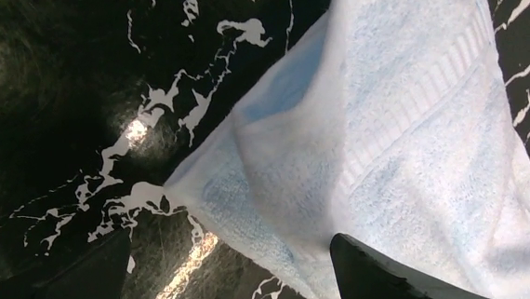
<question>How far left/right must the TCP travel to sit in line with the towel near (376, 137)?
Options: left by 7 cm | right by 7 cm</question>
<answer>right by 7 cm</answer>
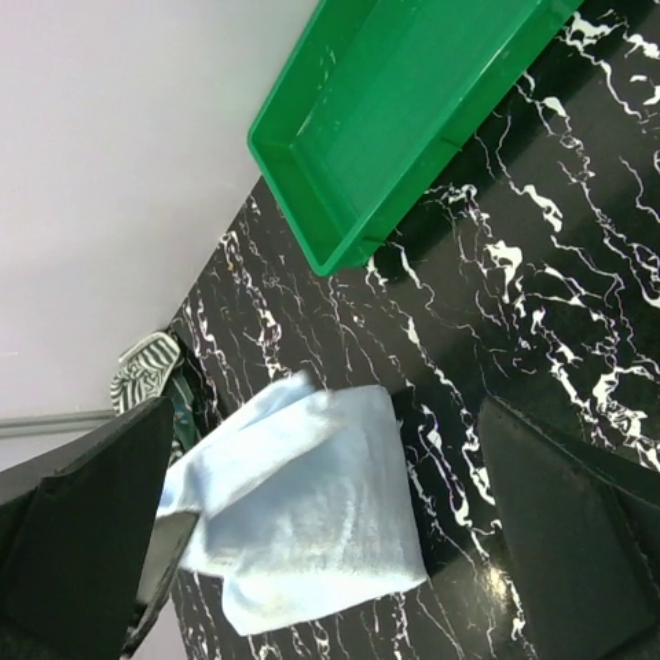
<question>How far left/right must the TCP travel to sit in line with the towel near (296, 487)?
Options: left by 3 cm | right by 3 cm</question>
<answer>left by 3 cm</answer>
